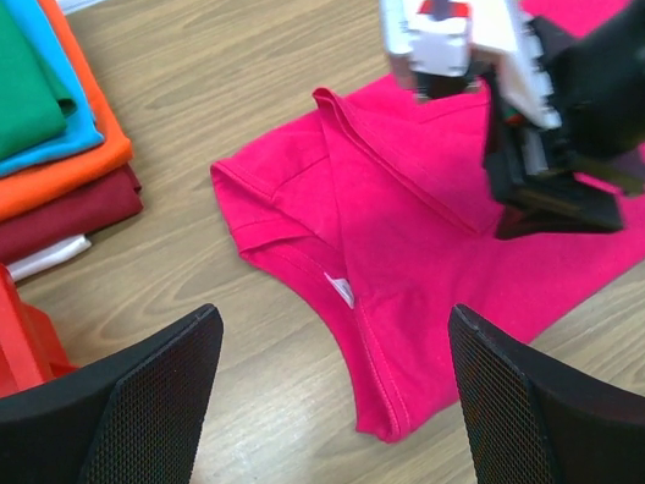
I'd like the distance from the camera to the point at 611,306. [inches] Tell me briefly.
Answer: It's 12.8 inches away.
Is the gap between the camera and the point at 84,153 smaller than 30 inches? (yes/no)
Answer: yes
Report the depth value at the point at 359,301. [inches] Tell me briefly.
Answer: Close to 12.7 inches.
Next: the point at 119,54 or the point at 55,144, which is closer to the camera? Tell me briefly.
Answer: It's the point at 55,144.
